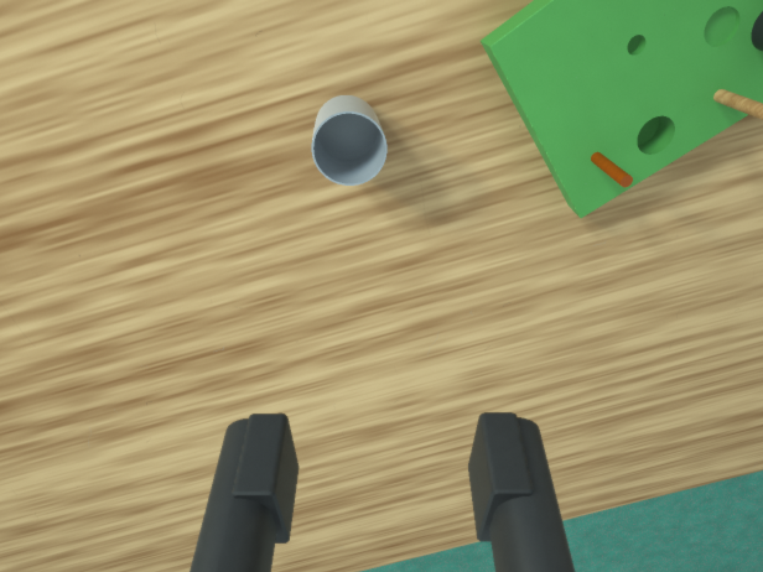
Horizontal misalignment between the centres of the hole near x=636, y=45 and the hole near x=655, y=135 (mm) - 54mm
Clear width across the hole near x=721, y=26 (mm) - 19mm
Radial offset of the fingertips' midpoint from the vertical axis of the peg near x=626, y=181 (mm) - 145mm
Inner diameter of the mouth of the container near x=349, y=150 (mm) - 37mm
